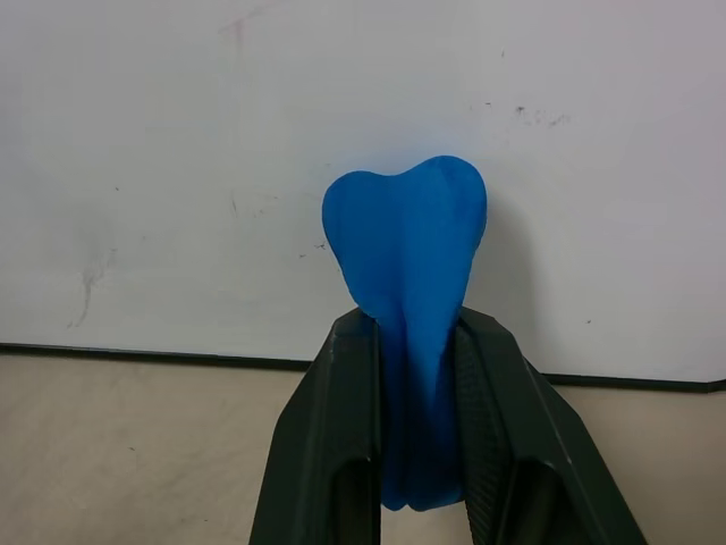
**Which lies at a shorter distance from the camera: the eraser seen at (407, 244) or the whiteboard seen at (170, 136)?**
The eraser

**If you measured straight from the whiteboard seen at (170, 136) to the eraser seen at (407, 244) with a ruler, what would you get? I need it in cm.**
Roughly 7.0 cm

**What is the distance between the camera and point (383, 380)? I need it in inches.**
Roughly 3.2 in

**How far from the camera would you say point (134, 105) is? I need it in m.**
Roughly 0.112 m

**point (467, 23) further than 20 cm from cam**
No

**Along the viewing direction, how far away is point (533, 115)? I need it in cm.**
Roughly 10.1 cm

